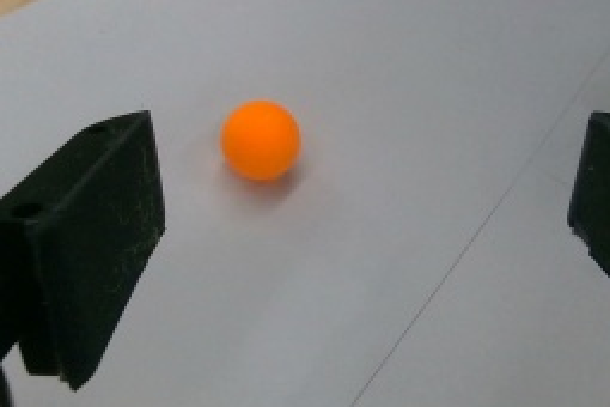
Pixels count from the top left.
Teleop here, how wide is the orange ball at (x=259, y=142) so I can set the jaws?

1.5 in.

